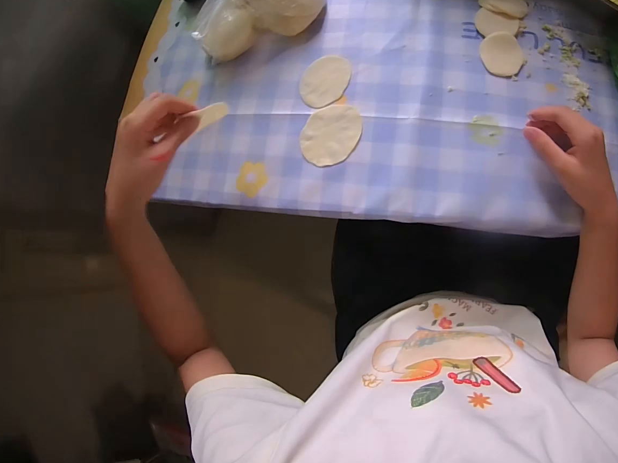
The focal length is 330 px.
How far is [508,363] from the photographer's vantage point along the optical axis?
0.728 feet

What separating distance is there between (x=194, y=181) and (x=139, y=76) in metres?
0.214

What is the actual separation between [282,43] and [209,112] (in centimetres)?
13.5

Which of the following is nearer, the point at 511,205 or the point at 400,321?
the point at 511,205

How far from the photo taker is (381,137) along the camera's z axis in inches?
11.50

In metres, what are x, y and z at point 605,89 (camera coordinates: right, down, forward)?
(0.301, -0.144, 0.213)

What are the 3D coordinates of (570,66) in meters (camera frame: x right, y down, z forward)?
(0.262, -0.169, 0.227)

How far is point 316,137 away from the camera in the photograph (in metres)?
0.310

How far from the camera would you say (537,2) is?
0.236m

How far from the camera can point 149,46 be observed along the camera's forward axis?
0.405m

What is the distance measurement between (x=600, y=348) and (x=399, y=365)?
0.211 metres

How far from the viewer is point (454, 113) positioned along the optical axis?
27.0 cm

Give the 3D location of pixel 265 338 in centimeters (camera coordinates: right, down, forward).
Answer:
(-19.4, 44.4, 132.5)

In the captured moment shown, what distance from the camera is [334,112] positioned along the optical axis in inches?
12.00

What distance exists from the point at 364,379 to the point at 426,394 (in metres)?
0.060

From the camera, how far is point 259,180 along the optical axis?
12.96 inches

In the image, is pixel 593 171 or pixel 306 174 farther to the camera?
pixel 306 174

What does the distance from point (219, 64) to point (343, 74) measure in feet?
0.528

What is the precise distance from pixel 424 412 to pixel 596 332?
0.680ft

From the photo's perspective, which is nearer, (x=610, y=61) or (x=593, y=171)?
(x=593, y=171)

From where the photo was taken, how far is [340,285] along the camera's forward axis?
489 mm
